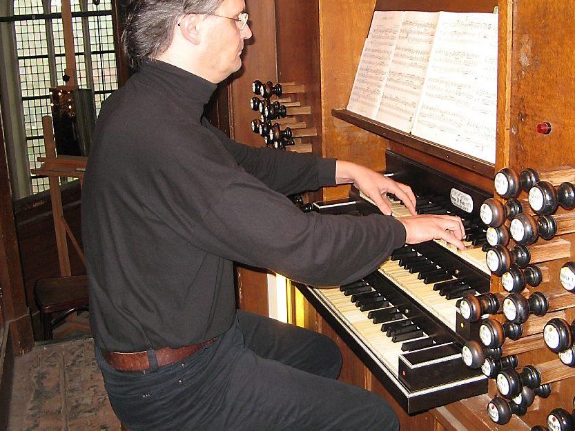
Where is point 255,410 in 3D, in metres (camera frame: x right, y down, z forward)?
(-0.09, 0.54, 1.82)

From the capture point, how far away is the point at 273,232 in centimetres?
160

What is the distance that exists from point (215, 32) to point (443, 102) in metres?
0.76

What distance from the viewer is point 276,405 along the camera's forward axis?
1.82m

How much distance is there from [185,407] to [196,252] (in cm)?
44

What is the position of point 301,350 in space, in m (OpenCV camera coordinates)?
(0.05, 0.48, 2.31)

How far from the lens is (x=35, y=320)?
8783mm

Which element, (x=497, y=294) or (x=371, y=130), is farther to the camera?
(x=371, y=130)

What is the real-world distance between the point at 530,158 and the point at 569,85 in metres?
0.21

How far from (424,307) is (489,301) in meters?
0.41

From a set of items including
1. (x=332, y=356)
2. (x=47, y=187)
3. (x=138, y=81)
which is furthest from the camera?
(x=47, y=187)

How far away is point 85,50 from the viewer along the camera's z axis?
11.1 metres

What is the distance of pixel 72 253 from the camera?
382 inches

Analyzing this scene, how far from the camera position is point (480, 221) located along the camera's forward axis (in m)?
2.13

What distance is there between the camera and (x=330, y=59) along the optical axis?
2843 millimetres

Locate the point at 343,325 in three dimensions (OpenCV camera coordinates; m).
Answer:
(0.18, 0.36, 2.14)

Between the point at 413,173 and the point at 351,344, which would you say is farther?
the point at 413,173

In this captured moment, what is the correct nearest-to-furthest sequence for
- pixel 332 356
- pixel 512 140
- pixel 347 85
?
pixel 512 140
pixel 332 356
pixel 347 85

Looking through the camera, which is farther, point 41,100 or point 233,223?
point 41,100

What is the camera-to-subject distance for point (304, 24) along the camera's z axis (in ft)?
10.5

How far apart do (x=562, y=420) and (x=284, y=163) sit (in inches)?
55.3

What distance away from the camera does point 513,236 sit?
1.42m

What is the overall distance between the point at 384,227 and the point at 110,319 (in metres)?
0.81
